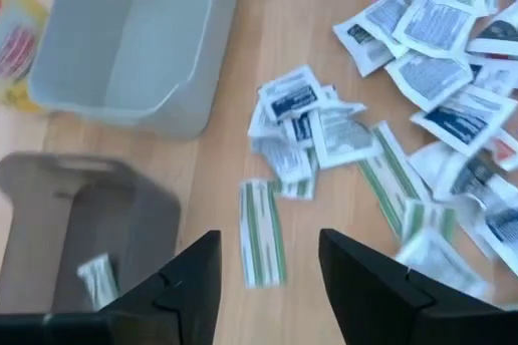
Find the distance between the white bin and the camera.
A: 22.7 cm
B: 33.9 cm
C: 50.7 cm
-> B: 33.9 cm
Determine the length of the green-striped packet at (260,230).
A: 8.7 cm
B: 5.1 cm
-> A: 8.7 cm
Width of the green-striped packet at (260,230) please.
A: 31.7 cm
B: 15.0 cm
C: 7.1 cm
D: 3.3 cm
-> D: 3.3 cm
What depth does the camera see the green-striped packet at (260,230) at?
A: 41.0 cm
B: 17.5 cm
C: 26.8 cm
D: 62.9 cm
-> C: 26.8 cm
